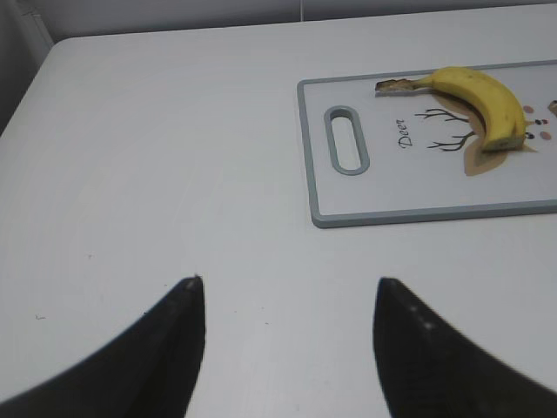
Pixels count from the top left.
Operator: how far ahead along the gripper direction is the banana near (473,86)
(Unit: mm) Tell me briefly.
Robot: About 389 mm, forward only.
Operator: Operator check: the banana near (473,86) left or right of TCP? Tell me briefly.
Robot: Right, judging by the image.
